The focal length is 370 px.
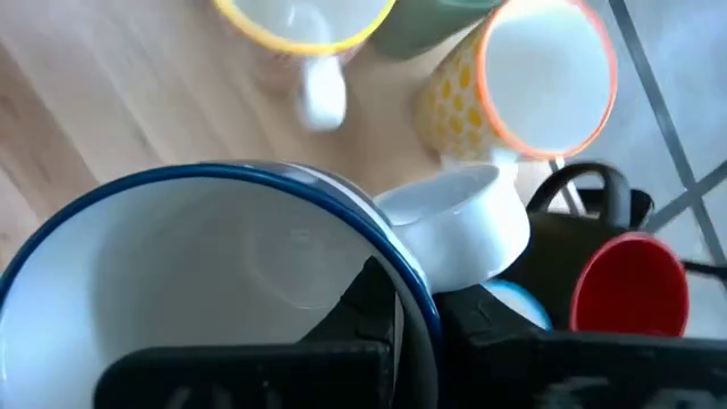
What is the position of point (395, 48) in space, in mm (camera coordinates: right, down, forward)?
(17, -109, 252)

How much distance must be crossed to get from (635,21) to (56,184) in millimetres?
1880

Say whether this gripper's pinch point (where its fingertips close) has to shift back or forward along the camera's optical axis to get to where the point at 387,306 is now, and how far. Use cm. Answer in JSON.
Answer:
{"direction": "back", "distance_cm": 3.8}

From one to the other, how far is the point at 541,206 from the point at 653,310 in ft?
0.310

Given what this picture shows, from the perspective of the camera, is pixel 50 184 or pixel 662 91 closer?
pixel 50 184

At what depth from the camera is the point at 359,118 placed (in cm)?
26.9

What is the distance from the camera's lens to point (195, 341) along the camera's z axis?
12.6 centimetres

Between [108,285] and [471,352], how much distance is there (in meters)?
0.104

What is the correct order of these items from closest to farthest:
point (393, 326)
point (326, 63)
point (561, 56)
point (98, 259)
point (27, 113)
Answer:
1. point (393, 326)
2. point (98, 259)
3. point (326, 63)
4. point (561, 56)
5. point (27, 113)

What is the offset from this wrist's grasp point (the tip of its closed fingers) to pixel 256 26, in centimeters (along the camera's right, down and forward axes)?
(-5.6, -9.1, 3.7)

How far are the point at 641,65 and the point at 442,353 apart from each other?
1839mm

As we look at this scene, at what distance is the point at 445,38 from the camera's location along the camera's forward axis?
0.228 meters

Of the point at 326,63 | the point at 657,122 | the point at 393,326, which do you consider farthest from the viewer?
the point at 657,122

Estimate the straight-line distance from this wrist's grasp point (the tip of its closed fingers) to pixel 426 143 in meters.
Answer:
0.183

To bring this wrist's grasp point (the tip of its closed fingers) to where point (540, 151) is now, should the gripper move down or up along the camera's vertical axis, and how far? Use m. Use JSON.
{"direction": "up", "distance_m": 0.047}

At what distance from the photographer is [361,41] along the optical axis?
16.3 centimetres

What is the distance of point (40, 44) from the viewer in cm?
25.2

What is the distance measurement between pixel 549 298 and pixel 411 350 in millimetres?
149

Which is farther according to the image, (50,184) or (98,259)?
(50,184)

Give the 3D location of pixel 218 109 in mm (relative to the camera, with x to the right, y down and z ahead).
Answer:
(-117, -75, 284)

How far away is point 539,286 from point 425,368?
0.153m

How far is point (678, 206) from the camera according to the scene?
1.509m

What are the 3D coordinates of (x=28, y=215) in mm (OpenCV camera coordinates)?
(-236, 6, 252)

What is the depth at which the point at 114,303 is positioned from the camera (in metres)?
0.108

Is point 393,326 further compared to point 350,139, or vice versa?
point 350,139

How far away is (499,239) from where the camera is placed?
0.283ft

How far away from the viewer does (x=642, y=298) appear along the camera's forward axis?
231mm
